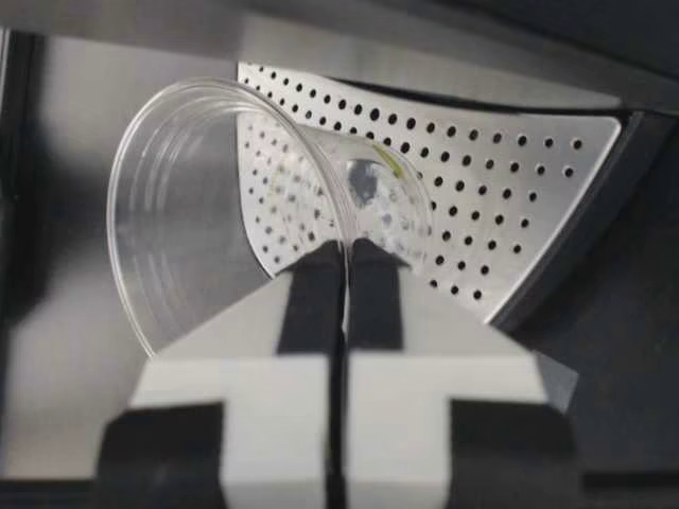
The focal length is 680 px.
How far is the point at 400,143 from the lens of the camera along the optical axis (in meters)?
0.25

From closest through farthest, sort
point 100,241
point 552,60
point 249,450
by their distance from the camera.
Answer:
point 249,450, point 552,60, point 100,241

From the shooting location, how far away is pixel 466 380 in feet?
0.22

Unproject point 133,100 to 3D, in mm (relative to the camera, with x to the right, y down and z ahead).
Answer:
(-132, -106, 437)

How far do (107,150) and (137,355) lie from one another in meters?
0.14

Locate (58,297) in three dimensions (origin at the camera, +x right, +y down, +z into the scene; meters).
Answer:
(-0.214, 0.026, 0.520)

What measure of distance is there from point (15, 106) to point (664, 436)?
1.793 feet

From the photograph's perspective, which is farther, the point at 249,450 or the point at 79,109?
the point at 79,109

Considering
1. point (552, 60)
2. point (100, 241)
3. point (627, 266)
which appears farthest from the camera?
point (100, 241)

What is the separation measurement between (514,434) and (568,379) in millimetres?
185

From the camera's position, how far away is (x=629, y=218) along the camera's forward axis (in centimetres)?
21.7

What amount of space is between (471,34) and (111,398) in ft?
1.37

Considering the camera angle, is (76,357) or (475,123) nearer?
(475,123)

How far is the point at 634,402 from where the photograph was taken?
216 mm

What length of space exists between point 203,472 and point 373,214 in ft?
0.63

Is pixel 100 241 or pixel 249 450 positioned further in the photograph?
pixel 100 241

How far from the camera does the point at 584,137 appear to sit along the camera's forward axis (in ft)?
0.65

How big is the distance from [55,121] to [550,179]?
1.408 feet

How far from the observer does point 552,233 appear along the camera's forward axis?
0.683ft

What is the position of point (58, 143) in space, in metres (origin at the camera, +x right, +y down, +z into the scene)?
(-0.213, -0.092, 0.517)

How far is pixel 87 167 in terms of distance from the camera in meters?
0.48

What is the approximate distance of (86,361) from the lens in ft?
1.60

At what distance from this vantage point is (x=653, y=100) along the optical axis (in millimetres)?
167
